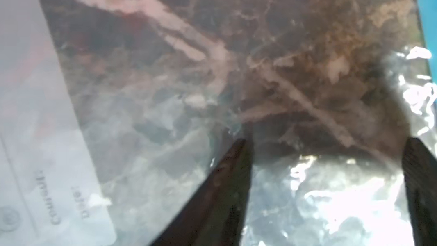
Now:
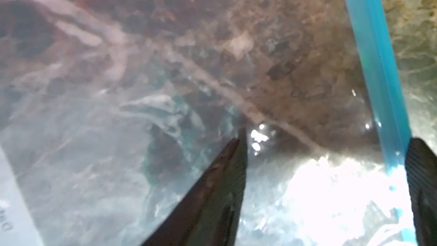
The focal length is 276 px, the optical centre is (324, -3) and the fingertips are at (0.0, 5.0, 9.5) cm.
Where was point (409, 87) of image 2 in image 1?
out of view
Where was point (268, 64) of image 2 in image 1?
[362, 89]
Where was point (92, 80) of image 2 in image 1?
[194, 93]
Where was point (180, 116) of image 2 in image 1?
[276, 133]
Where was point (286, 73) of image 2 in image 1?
[379, 99]
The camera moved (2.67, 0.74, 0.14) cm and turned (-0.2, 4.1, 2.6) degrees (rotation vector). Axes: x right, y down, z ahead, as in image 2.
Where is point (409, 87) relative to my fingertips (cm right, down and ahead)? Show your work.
Match in image 1: out of view, so can't triangulate
Depth by eye ≈ 9.7 cm
Right of the camera ≈ 3.0 cm
Down from the camera ≈ 3.0 cm
From the fingertips = (right, down, depth) - fingertips = (3.0, 3.0, 9.7) - (0.0, 5.0, 9.5) = (3.0, -2.0, 0.2) cm
Would the fingertips close on that exact spot? maybe
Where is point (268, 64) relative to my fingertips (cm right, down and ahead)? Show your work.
Match in image 1: (362, 89)
Lens distortion: small
With the camera's turn undone = (362, 89) rotated by (0.2, -4.1, -2.6) degrees = (346, 86)
Parallax in x = 346 - 268 = 78 px
Pixels from centre = 346 - 324 = 22 px
Depth = (focal length · move right - pixels from centre · move ahead) / parallax = (276 · 2.67 - 22 · 0.14) / 78 = (736.92 - 3.08) / 78 = 733.84 / 78 = 9.4 cm
Right of the camera ≈ -1.9 cm
Down from the camera ≈ 2.1 cm
From the fingertips = (right, down, depth) - fingertips = (-1.9, 2.1, 9.4) - (0.0, 5.0, 9.5) = (-1.9, -2.9, -0.1) cm
Would the fingertips close on that exact spot? no
